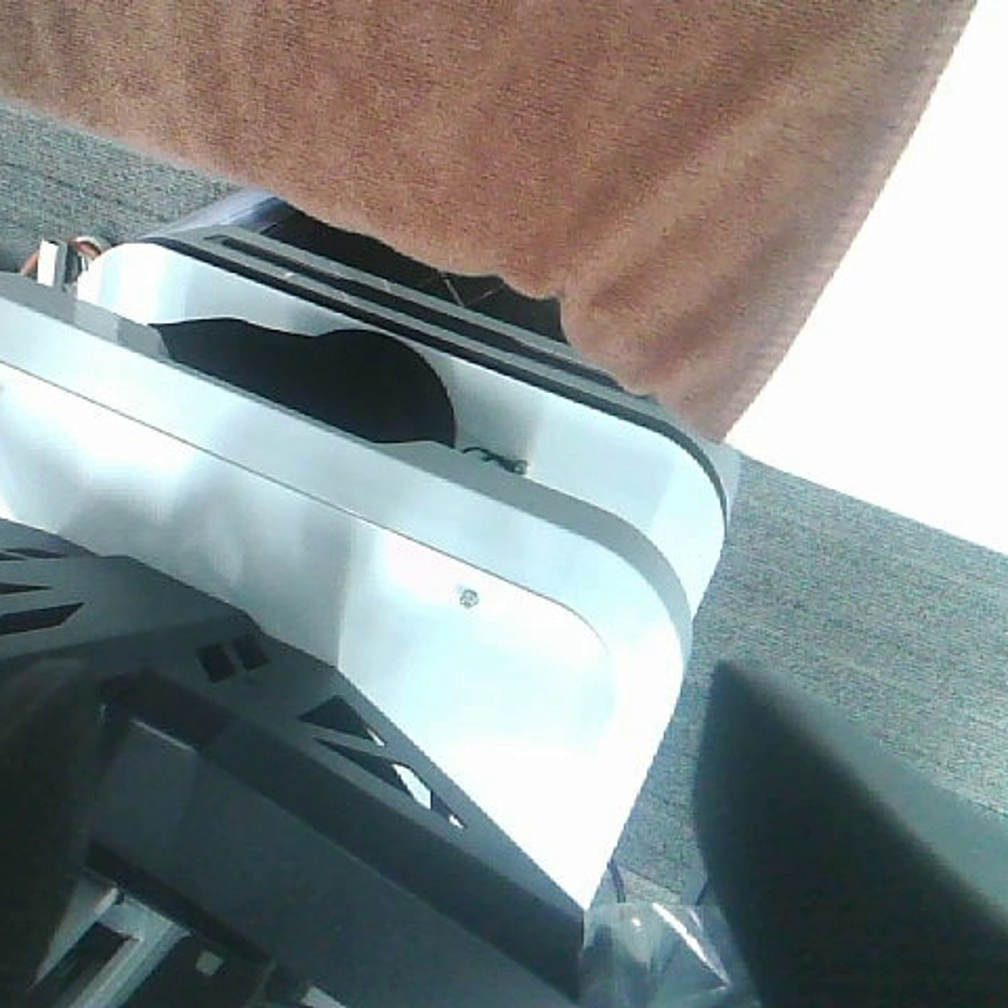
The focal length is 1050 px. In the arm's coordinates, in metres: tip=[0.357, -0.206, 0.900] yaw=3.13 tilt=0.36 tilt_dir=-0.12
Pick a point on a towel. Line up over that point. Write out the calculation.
Towel: at (670, 166)
Where the gripper would land: (613, 396)
Error right in the picture: about 0.010 m
Error up in the picture: about 0.056 m
Picture right, in the arm's axes = (cos(yaw), sin(yaw)) = (cos(3.13), sin(3.13)) = (-1.000, 0.012)
Picture up, in the arm's axes = (-sin(yaw), cos(yaw)) = (-0.012, -1.000)
Move = error right * picture right + error up * picture up = 0.010 * (-1.000, 0.012) + 0.056 * (-0.012, -1.000) = (-0.011, -0.056) m
New position = tip + move = (0.357, -0.206) + (-0.011, -0.056) = (0.346, -0.262) m
Length of the move = sqrt((-0.011)^2 + (-0.056)^2) = 0.057 m
Lined up before moving (within 0.02 m)? 0.057 >= 0.02, so no
